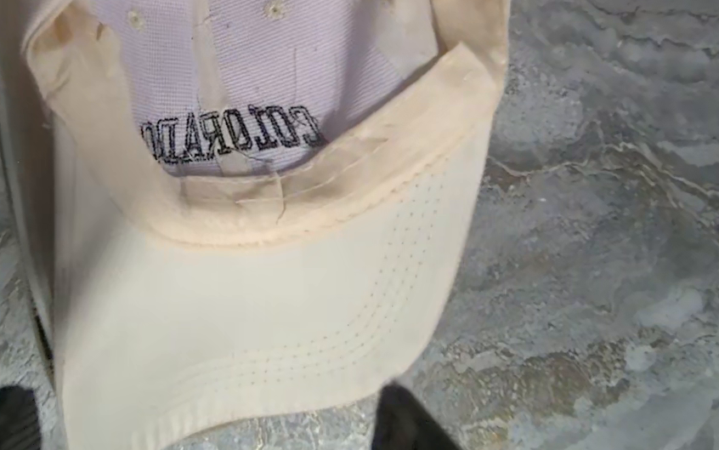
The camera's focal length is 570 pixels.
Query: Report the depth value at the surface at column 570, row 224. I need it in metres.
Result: around 0.324 m
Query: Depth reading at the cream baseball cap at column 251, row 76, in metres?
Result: around 0.217 m
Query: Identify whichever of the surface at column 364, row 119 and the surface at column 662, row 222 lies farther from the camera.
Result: the surface at column 662, row 222
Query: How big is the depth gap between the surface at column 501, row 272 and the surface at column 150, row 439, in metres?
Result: around 0.103 m
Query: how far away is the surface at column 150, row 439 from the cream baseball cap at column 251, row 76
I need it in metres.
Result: around 0.128 m
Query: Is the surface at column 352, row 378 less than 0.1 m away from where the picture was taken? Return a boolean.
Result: false
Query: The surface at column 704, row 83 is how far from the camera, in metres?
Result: around 0.359 m
